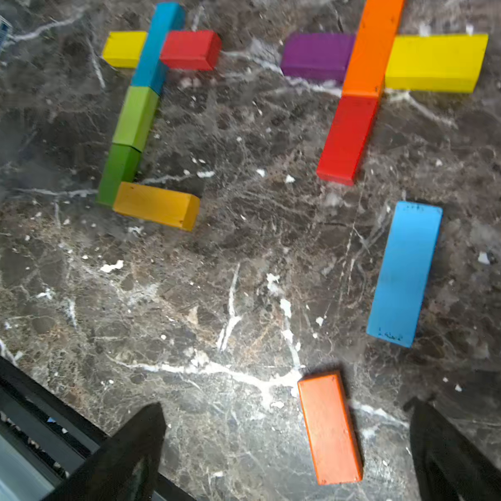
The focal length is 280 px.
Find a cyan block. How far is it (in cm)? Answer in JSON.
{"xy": [417, 218], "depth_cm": 18.6}
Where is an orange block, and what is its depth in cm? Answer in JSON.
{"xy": [331, 437], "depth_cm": 18.5}
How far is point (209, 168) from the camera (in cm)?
26.7
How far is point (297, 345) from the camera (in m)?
0.215
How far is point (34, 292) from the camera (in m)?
0.327
